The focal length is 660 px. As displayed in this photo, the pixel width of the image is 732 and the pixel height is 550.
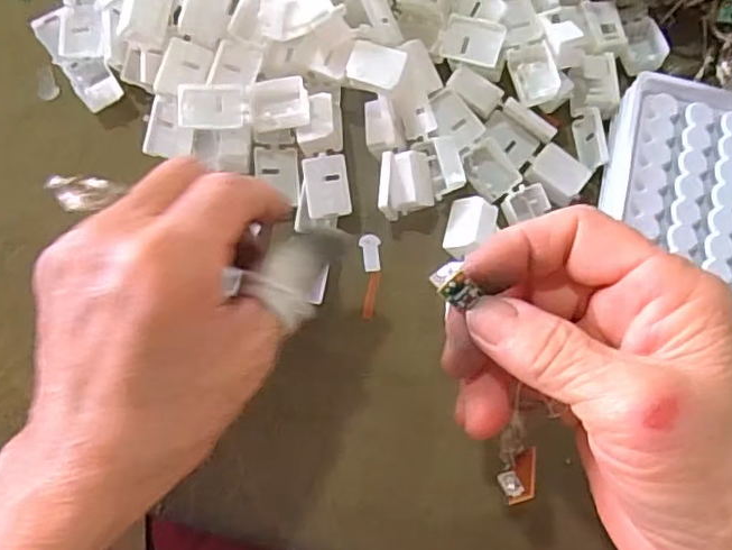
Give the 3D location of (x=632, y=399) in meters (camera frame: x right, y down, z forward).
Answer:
(0.070, 0.032, 0.172)

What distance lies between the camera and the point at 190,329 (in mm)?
200

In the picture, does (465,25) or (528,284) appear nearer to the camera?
(528,284)

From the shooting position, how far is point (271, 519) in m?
0.273

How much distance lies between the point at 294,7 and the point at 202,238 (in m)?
0.127

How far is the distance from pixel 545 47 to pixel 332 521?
225 mm

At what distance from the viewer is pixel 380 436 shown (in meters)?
0.283

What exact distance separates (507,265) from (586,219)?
28 millimetres

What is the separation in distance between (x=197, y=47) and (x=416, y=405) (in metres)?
0.185

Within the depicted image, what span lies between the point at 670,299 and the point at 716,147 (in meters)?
0.131

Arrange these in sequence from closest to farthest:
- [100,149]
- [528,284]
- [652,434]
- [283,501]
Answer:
[652,434], [528,284], [283,501], [100,149]

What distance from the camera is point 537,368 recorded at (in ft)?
0.630

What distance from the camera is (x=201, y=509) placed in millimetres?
273

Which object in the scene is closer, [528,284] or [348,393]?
[528,284]

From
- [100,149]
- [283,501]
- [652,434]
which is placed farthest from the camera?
[100,149]

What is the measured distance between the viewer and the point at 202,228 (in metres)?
0.199

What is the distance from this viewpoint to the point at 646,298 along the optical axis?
19.0cm

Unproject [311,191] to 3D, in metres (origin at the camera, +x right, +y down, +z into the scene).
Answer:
(-0.024, -0.037, 0.293)

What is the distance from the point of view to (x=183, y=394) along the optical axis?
20.2 centimetres

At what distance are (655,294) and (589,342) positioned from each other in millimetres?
23

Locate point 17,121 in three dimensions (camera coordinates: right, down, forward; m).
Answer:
(-0.165, -0.072, 0.314)

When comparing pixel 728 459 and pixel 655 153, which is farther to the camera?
pixel 655 153

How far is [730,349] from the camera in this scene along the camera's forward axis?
0.586ft
